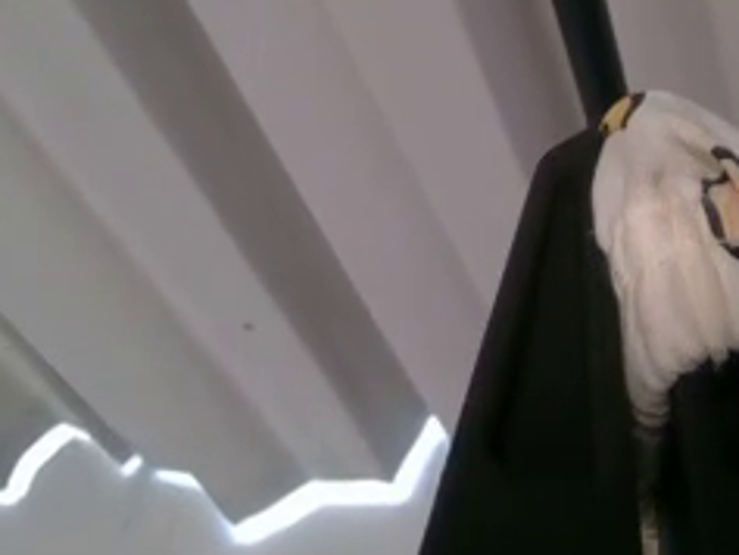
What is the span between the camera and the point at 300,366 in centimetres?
130.6

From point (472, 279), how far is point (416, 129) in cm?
22.2

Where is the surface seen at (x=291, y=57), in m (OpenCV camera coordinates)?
(-0.070, -0.207, 0.960)

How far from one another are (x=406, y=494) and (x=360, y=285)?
1.387 ft

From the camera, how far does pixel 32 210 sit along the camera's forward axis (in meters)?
1.175

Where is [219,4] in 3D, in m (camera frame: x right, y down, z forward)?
(-0.132, -0.247, 0.929)

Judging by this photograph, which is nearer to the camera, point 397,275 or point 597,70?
point 597,70

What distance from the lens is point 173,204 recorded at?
1.130m

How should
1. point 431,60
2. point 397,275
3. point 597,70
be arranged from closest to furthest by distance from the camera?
point 597,70 < point 431,60 < point 397,275

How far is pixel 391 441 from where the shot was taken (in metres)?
1.437

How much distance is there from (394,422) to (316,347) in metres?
0.195

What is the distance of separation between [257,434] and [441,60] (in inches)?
26.68

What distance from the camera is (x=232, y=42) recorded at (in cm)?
96.1

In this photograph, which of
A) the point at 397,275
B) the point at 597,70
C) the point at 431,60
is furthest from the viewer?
the point at 397,275

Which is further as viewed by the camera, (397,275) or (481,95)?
(397,275)

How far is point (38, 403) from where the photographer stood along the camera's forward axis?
1711 millimetres

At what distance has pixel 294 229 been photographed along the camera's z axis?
3.809 feet

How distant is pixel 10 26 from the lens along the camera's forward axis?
3.207ft

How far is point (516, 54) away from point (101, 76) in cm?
40.0

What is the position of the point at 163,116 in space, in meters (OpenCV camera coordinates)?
(-0.202, -0.164, 1.056)

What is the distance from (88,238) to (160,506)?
1.916ft

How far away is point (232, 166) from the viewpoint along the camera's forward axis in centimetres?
110.3
